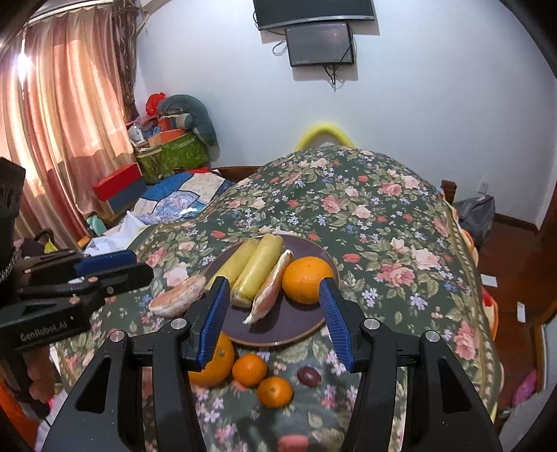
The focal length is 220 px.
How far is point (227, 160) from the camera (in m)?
1.738
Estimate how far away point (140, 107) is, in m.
1.570
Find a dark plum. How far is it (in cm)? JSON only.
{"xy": [308, 376], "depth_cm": 17.6}
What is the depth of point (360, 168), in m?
0.529
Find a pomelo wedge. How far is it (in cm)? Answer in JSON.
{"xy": [269, 286], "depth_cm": 23.3}
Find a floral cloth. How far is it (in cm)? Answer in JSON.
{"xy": [383, 222], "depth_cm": 38.3}
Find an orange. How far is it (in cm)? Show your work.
Location: (306, 280)
Opposite edges: (293, 301), (318, 257)
Apparent span = √((318 − 293)² + (301 − 257)²) = 51 px
Real span ≈ 6.1 cm
Distance from the camera = focal length × real span ÷ apparent span = 220 × 6.1 ÷ 51 = 26.3 cm
